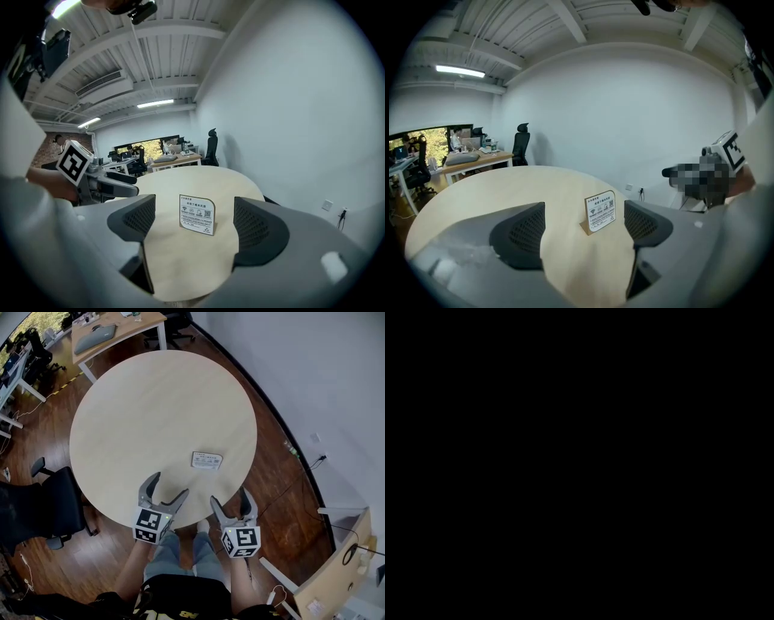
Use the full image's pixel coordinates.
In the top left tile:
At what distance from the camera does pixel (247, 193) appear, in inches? 15.0 in
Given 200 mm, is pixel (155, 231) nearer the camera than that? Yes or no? No
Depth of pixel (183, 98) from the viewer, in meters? 3.635 m
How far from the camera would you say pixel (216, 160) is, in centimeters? 184.0 cm
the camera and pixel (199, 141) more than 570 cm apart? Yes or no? No
